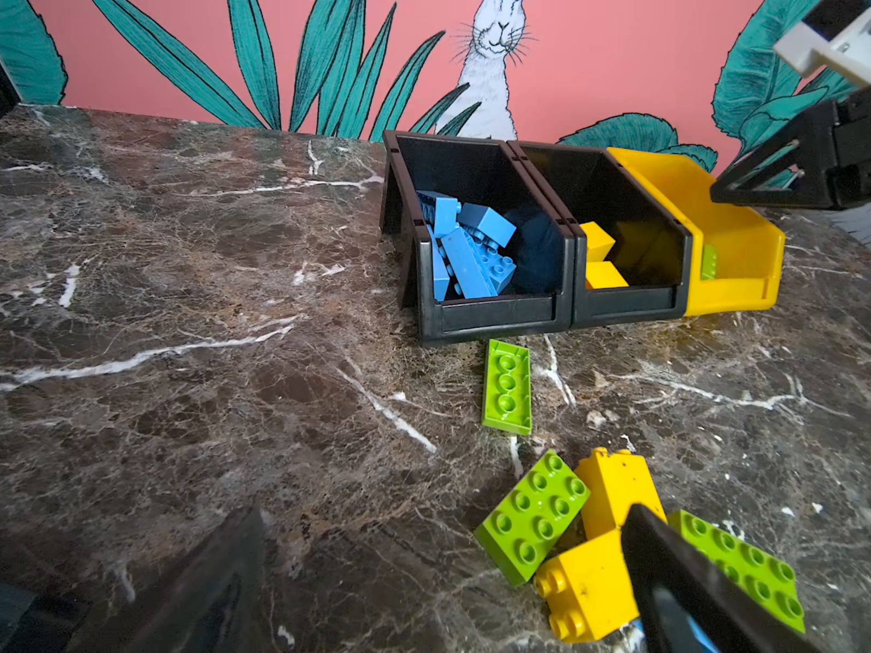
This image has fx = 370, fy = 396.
Q1. For a loop over y counting up from 0 in top-left-origin pixel coordinates, which is reached first, the blue lego at pixel <440, 207> or the green brick at pixel <520, 531>?
Options: the green brick | the blue lego
A1. the blue lego

Q2. If air were blown at the yellow brick at pixel <599, 241> from the photo's middle outward, which way would the yellow brick at pixel <599, 241> be pushed, left or right?
Options: left | right
A2. right

Q3. Towing the yellow brick at pixel <599, 241> and the green brick at pixel <520, 531> away from the lens together, is the yellow brick at pixel <599, 241> the trailing one?
Options: yes | no
A3. no

Q4. To make the centring error on the yellow brick at pixel <599, 241> worse, should the camera be rotated right or left?
Options: left | right
A4. left

Q5. Would the green brick at pixel <520, 531> need a longer hook than the yellow brick at pixel <599, 241> to pull it in to the camera?
Options: no | yes
A5. no

Q6. If y grows downward from the top of the photo, does the green brick at pixel <520, 531> have a smaller y than the blue lego at pixel <440, 207>?
Options: no | yes
A6. no

